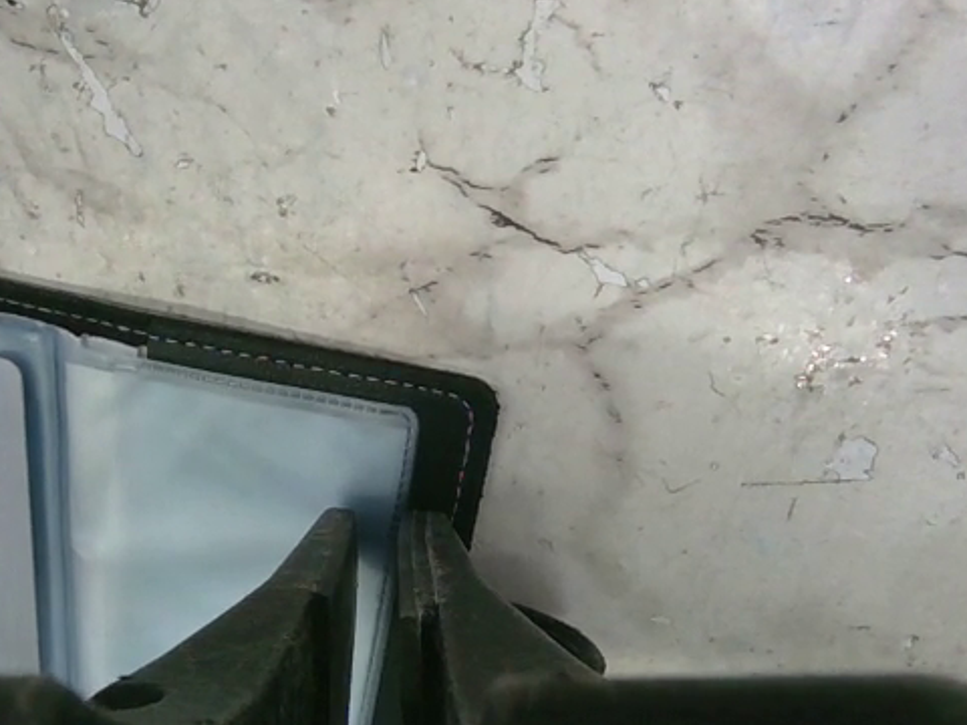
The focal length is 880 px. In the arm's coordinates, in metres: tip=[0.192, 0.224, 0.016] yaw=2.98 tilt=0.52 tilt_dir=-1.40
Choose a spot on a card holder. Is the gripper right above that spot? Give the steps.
Card holder: at (99, 450)
Where the gripper would land: (391, 511)
Gap right in the picture: about -0.051 m
Gap up in the picture: about 0.011 m
Picture right, in the arm's axes = (cos(yaw), sin(yaw)) = (cos(2.98), sin(2.98)) = (-0.987, 0.161)
Picture up, in the arm's axes = (-sin(yaw), cos(yaw)) = (-0.161, -0.987)
Move = gap right * picture right + gap up * picture up = -0.051 * (-0.987, 0.161) + 0.011 * (-0.161, -0.987) = (0.049, -0.019) m
New position = tip + move = (0.192, 0.224) + (0.049, -0.019) = (0.241, 0.205) m
Distance to move = sqrt(0.049^2 + (-0.019)^2) = 0.053 m
Lined up (within 0.02 m)? 0.053 >= 0.02, so no
